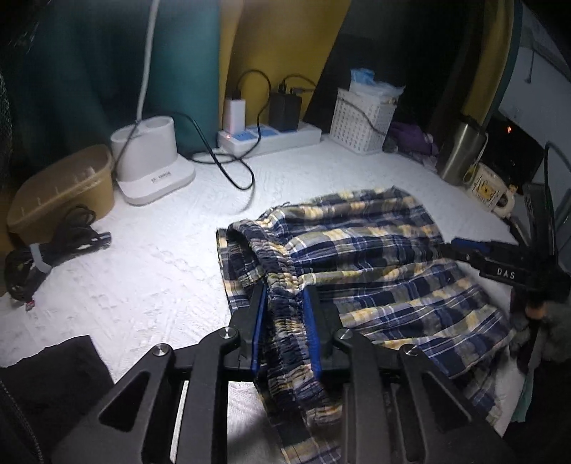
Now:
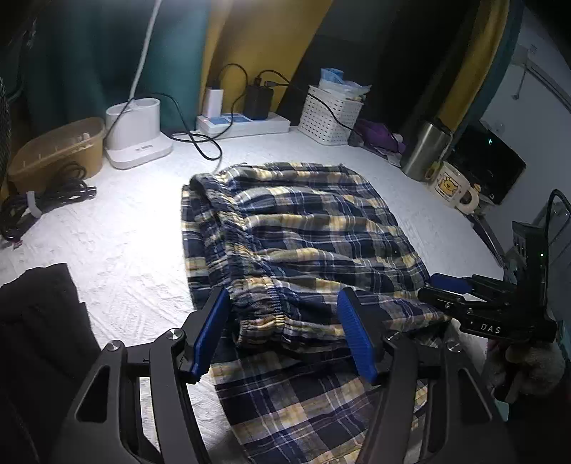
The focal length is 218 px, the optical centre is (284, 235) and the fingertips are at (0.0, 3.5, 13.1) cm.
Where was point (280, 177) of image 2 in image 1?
[332, 213]
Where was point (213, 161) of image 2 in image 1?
[246, 190]
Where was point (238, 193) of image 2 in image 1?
[290, 239]
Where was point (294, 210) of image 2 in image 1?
[355, 260]
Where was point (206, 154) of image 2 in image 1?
[235, 180]
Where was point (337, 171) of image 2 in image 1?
[392, 198]
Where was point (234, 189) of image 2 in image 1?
[283, 234]
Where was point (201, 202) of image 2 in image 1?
[243, 258]
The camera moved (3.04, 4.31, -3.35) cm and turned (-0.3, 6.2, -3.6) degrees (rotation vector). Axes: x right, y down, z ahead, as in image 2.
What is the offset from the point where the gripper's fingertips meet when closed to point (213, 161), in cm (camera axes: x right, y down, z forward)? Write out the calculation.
Match in image 1: (246, 190)
Lens distortion: too large to triangulate
Estimated depth ≈ 29.3 cm
Right of the camera ≈ -10.2 cm
Down from the camera ≈ -10.8 cm
From the fingertips = (right, down, depth) - fingertips = (-10.2, -10.8, 29.3) - (0.0, 3.5, 13.1) = (-10.2, -14.3, 16.2) cm
Between the fingers? no
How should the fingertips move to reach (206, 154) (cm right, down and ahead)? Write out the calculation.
Match in image 1: (235, 180)
Lens distortion: too large to triangulate
Estimated depth ≈ 30.2 cm
Right of the camera ≈ -11.8 cm
Down from the camera ≈ -12.5 cm
From the fingertips = (right, down, depth) - fingertips = (-11.8, -12.5, 30.2) - (0.0, 3.5, 13.1) = (-11.8, -16.0, 17.1) cm
Between the fingers? no
